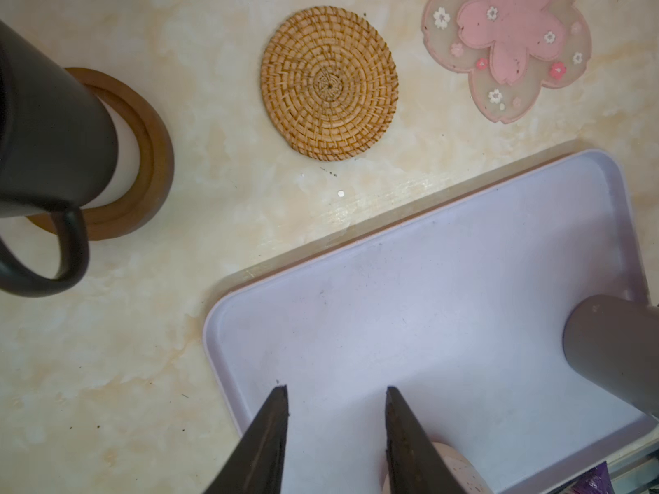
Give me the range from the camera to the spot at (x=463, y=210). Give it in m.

Looks like 0.237 m.

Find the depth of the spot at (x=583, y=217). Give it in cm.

Close to 24.9 cm.

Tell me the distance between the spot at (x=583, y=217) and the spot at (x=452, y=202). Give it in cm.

I'd say 12.9 cm.

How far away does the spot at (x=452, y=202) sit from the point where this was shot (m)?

Looks like 0.237 m.

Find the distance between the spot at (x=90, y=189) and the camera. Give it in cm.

It's roughly 16.0 cm from the lens.

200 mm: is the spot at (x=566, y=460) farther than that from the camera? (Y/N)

Y.

